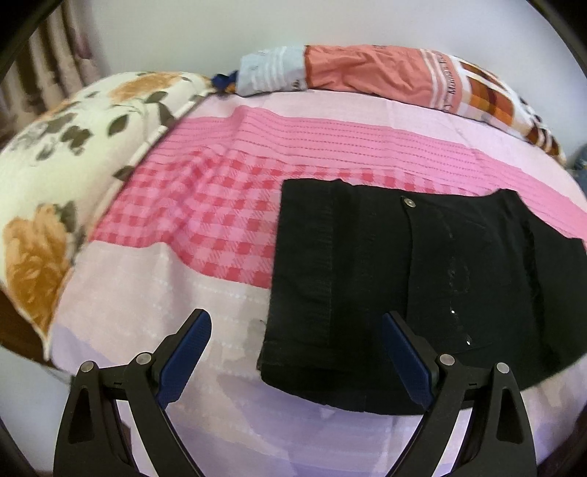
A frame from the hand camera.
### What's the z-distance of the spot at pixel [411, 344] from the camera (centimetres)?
The spot at pixel [411, 344] sits about 7.8 cm away.

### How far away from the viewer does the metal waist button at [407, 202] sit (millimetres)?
164 mm, roughly.

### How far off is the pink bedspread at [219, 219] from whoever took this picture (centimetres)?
The pink bedspread at [219, 219] sits about 21.6 cm away.

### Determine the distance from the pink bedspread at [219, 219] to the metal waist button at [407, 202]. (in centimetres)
Looks like 17.5 cm.

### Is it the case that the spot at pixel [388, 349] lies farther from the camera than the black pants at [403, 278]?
no

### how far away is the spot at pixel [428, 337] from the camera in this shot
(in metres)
Around 0.125 m.

